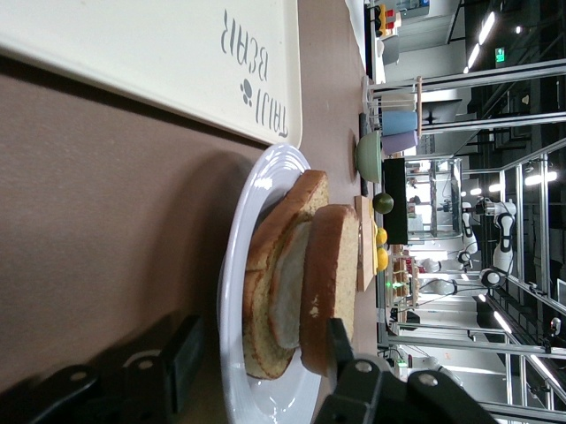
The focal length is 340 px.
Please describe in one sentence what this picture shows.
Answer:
The picture, which appears rotated sideways, shows a robot gripper near a sandwich on a white plate, with a cream tray beside it on a brown surface and a workspace with metal frames and robot arms in the background.
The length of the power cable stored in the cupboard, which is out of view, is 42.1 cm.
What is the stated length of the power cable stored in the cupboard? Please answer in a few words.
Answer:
42.1 cm
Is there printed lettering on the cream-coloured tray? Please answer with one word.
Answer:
Yes
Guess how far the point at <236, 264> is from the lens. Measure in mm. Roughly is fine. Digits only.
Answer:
164
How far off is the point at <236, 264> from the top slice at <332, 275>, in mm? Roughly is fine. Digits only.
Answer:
54
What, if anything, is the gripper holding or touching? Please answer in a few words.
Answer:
Possibly touching the bread
